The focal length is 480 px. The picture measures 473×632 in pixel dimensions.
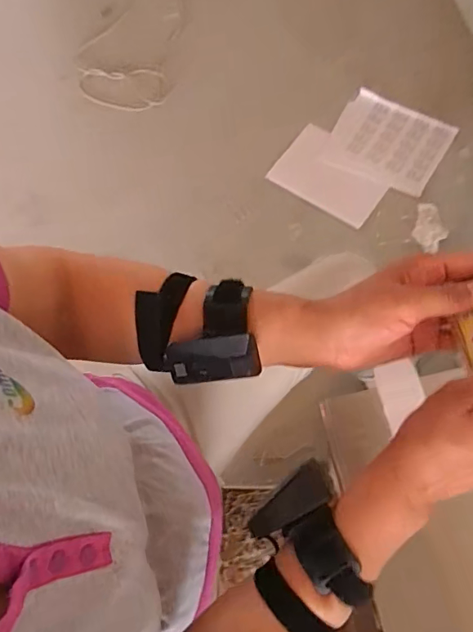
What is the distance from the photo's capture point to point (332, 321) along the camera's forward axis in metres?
0.355

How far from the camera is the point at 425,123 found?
1.391 meters

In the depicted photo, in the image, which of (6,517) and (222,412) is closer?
(6,517)

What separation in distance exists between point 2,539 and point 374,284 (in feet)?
0.918

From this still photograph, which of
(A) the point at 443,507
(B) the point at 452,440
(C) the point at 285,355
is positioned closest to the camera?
(B) the point at 452,440

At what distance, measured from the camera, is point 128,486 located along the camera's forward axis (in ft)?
0.968

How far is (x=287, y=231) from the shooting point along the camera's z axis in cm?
135.7

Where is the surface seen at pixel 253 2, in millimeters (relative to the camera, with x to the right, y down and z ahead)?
(51, -884, 1508)

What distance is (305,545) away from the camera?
32.5cm

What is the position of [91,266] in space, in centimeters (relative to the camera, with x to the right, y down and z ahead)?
(-11.6, -3.7, 39.5)

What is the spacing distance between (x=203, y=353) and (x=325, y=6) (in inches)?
56.80

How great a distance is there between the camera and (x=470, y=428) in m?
0.303

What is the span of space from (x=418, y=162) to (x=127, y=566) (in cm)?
132.7

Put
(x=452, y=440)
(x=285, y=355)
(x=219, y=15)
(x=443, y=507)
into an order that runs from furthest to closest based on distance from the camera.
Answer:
(x=219, y=15) → (x=443, y=507) → (x=285, y=355) → (x=452, y=440)

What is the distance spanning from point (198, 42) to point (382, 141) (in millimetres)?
612

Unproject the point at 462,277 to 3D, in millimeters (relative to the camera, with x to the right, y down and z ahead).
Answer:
(167, -27, 358)

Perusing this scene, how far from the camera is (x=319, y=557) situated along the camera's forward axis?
31.6 cm

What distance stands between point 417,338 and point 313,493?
0.147 metres

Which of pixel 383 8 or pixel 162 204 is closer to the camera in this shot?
pixel 383 8

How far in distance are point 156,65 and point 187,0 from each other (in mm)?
211

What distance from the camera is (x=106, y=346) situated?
0.420 meters

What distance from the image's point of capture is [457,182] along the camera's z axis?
4.456 feet

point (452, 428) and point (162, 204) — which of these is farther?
point (162, 204)
